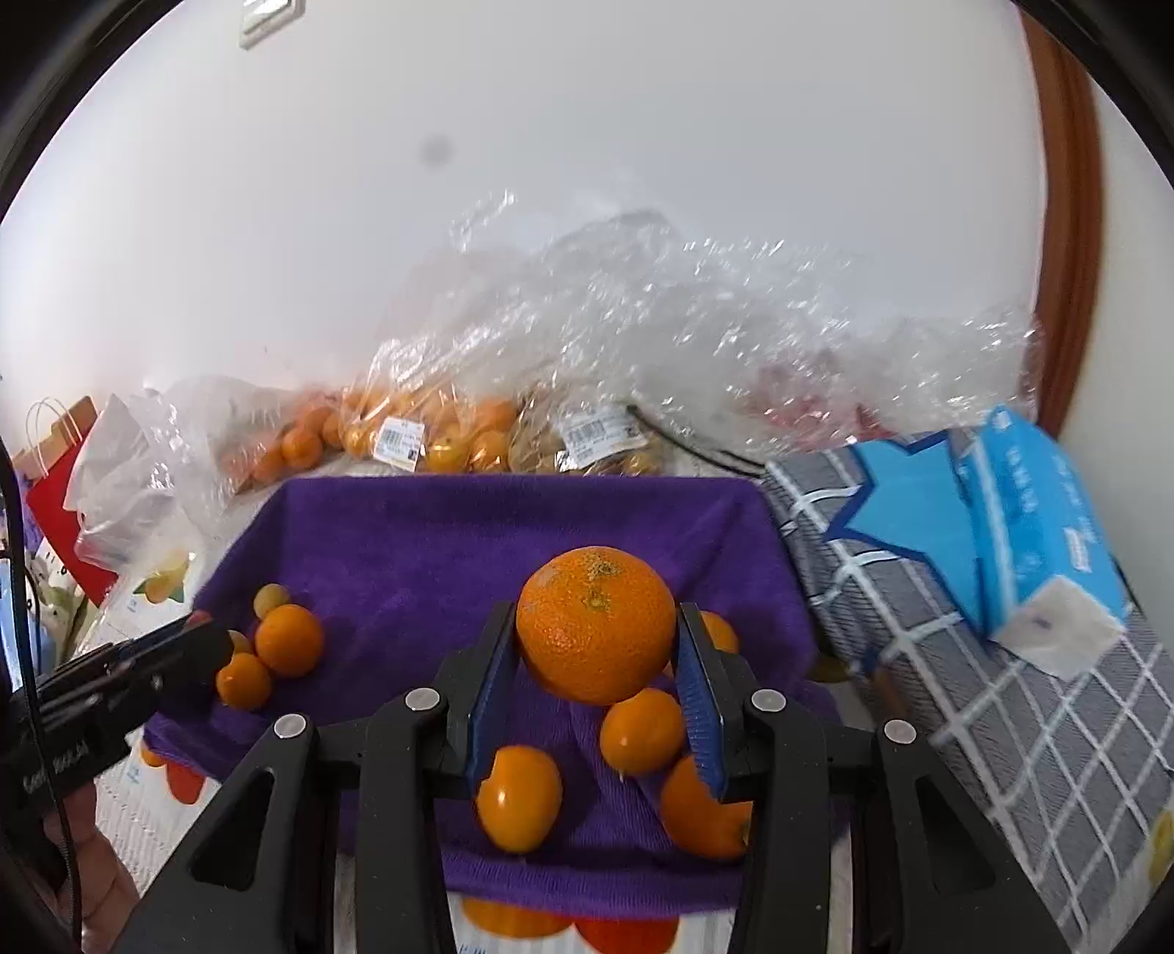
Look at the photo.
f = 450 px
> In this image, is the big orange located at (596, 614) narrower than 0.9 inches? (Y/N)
N
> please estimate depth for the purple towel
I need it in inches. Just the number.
10.1
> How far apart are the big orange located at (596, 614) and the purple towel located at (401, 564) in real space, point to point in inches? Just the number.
7.7
